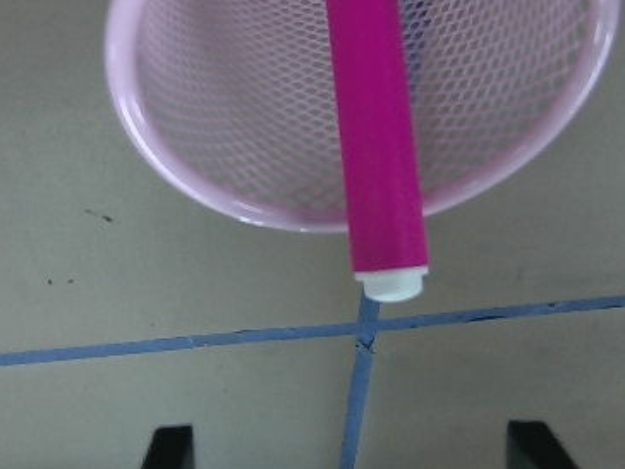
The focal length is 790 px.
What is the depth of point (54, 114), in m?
0.265
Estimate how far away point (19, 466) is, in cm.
44.6
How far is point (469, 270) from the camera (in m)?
0.361
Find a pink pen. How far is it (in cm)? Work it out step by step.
Pixel: (370, 73)
Opposite edges: (333, 82), (407, 74)
Size in the image = sqrt((407 - 333)**2 + (82 - 74)**2) = 74 px
Actual size ~ 1.3 cm
Distance = focal length * actual size / size in the image = 790 * 1.3 / 74 = 13.9 cm
